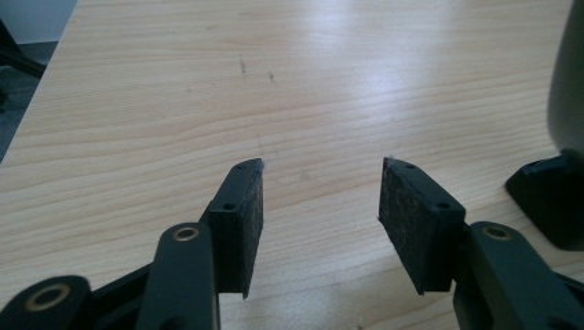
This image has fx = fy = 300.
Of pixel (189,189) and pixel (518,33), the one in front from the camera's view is pixel (189,189).
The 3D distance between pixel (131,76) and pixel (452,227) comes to 246 millimeters.
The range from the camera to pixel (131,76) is 233 millimeters.
